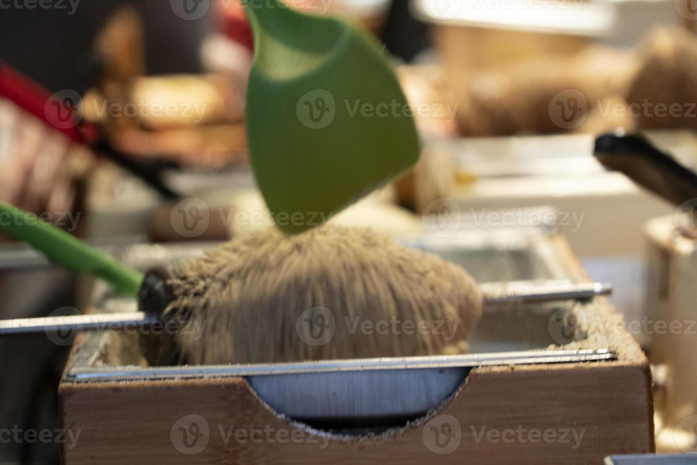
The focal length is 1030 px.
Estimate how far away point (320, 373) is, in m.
0.437
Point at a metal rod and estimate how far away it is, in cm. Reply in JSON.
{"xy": [342, 365], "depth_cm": 43.7}
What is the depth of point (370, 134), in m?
0.476
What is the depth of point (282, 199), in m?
0.476
